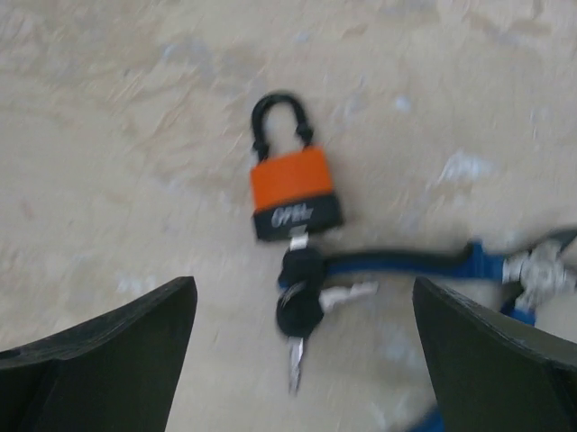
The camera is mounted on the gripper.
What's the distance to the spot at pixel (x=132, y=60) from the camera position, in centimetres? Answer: 25.5 centimetres
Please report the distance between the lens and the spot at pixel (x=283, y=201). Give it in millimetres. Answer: 197 millimetres
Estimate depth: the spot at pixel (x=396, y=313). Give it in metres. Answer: 0.203 metres
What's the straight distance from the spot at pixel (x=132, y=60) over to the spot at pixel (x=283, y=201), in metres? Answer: 0.146 metres
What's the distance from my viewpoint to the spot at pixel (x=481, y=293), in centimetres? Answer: 19.1 centimetres
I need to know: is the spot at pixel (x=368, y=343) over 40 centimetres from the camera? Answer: no
